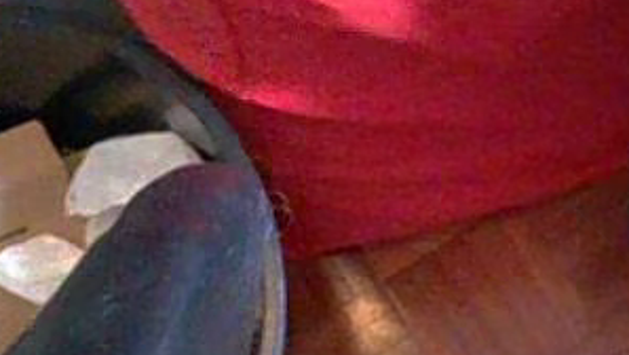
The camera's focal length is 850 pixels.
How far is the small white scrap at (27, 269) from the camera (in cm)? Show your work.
Physical span ≈ 3.8 cm
Endpoints: (15, 293), (46, 235)
Span in pixels = √((46 − 15)² + (293 − 235)²) = 66 px
Distance = focal length × physical span ÷ span in pixels = 850 × 3.8 ÷ 66 = 48.9 cm
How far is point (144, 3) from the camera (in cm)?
34.5
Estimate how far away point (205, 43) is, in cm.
35.5
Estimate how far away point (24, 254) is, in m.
0.506
